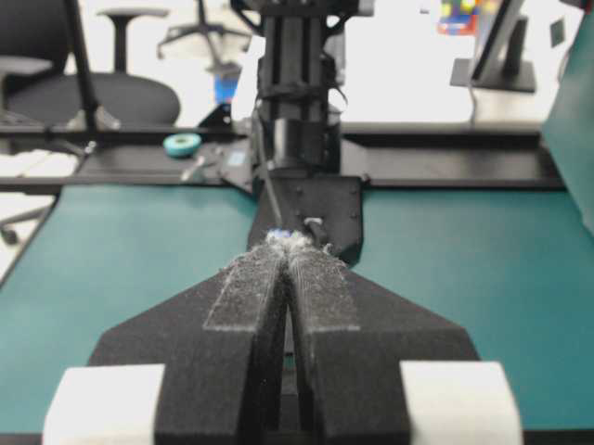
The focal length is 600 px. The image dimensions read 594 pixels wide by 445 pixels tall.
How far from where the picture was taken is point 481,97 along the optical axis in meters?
1.073

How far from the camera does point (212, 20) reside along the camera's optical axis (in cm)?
323.7

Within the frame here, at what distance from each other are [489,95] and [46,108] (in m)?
1.035

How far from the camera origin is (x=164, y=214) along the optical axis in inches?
27.34

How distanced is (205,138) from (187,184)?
11.5cm

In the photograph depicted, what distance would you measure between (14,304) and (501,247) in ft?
1.593

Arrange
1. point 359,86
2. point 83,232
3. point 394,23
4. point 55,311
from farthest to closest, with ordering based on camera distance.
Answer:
point 394,23, point 359,86, point 83,232, point 55,311

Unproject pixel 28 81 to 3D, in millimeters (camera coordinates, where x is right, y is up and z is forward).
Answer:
(-725, 410, 1648)

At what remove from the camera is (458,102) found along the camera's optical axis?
1.043 metres

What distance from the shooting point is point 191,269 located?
1.960ft

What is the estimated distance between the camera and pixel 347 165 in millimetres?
746

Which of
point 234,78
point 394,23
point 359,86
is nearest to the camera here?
point 359,86

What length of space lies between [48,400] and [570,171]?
1.959ft

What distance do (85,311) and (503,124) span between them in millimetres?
710

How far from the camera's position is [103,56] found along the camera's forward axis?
277.3cm

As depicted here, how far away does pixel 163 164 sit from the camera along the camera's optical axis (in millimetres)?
801

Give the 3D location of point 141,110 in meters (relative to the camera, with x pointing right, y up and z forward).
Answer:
(-0.357, 0.283, 1.421)

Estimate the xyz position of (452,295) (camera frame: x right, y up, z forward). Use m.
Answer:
(0.149, -0.060, 0.565)

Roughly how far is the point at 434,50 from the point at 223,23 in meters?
2.117

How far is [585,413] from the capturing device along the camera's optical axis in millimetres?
440

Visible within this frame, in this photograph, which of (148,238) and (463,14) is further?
(463,14)

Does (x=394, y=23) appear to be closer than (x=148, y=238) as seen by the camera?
No

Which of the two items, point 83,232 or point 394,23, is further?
point 394,23
